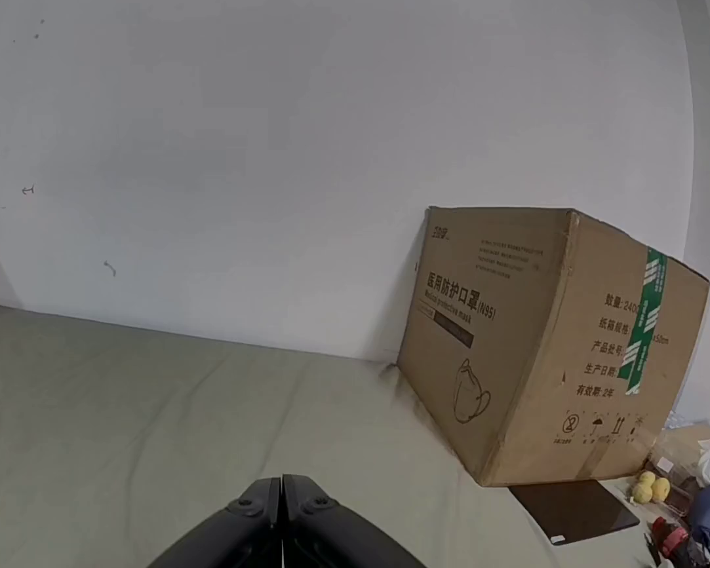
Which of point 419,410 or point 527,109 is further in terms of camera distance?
point 527,109

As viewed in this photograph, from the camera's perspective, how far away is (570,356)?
562 mm

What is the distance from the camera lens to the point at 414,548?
41.1 cm

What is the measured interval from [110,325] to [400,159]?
3.221 feet

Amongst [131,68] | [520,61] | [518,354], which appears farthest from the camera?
[520,61]

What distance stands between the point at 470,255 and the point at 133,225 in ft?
2.962

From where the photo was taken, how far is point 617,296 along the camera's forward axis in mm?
562

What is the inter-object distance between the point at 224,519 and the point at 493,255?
0.743 metres

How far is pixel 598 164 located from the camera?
1.202 meters

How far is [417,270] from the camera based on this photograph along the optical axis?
3.713 feet

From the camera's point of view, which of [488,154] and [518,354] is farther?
[488,154]

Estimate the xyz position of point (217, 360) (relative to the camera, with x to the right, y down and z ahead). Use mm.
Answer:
(-342, 191, 872)

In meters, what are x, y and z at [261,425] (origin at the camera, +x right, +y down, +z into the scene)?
(-0.165, 0.258, 0.631)

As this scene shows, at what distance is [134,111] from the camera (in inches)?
34.43

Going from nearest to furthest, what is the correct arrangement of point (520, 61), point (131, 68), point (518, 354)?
point (518, 354), point (131, 68), point (520, 61)

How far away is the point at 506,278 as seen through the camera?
2.227ft

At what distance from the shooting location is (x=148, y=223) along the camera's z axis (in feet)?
3.095

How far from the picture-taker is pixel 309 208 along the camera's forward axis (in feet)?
3.394

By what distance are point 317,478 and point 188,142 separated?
91.0cm

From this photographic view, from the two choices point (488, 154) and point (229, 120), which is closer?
point (229, 120)

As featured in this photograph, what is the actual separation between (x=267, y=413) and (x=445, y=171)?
85.2 centimetres

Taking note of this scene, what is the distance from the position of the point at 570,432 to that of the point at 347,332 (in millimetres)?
695

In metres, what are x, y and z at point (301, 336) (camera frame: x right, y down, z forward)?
(-0.157, 0.156, 1.098)
